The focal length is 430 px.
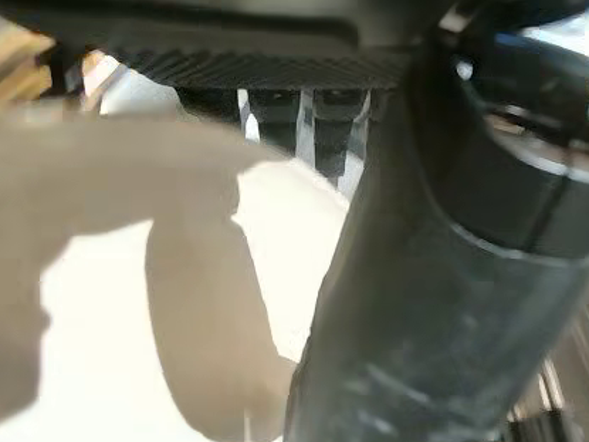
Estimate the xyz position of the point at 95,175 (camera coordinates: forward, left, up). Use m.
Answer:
(0.137, 0.060, 0.014)

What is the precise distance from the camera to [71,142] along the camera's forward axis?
0.131 metres

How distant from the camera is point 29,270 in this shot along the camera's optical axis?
13.4 centimetres

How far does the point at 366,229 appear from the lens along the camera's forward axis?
64 millimetres

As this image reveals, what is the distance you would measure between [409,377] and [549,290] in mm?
26

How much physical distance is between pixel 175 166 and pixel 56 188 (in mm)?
34

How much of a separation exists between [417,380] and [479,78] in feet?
0.148

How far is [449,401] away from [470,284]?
0.077 feet

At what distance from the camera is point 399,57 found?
2.35 inches

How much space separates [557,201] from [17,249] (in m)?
0.140

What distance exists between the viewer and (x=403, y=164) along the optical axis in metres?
0.056

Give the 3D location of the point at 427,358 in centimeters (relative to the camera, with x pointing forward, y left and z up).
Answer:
(6.4, -2.0, -2.1)

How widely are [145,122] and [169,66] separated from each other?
0.216ft

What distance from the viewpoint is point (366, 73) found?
6.7 centimetres

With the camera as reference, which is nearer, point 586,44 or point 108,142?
point 586,44

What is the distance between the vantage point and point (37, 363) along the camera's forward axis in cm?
13.3

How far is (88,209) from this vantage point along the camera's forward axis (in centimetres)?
13.8

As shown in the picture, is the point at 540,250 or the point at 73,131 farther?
the point at 73,131

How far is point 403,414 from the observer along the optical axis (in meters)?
0.071

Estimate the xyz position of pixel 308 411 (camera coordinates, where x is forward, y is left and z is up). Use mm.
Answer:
(86, -3, -37)

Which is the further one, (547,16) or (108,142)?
(108,142)
